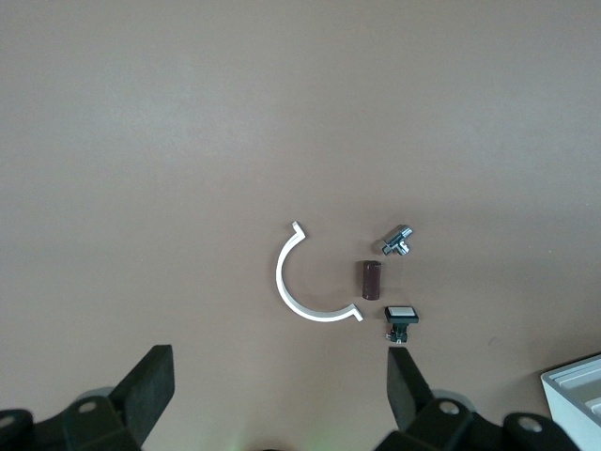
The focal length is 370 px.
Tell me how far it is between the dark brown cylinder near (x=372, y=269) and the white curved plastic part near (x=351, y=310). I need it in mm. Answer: about 80 mm
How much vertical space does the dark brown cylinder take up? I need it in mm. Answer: about 25 mm
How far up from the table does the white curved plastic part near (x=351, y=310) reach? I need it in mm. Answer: about 18 mm
